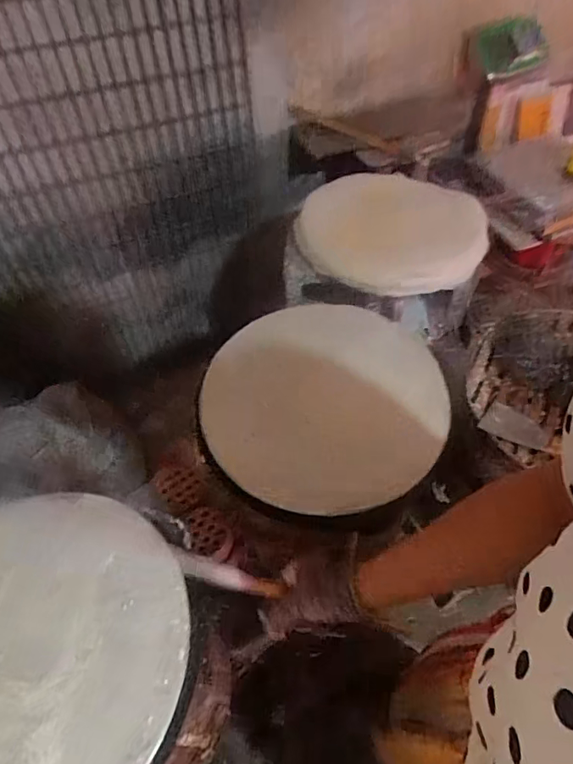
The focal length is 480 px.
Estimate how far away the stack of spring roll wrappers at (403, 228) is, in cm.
99.9
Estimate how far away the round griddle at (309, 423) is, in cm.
77.1
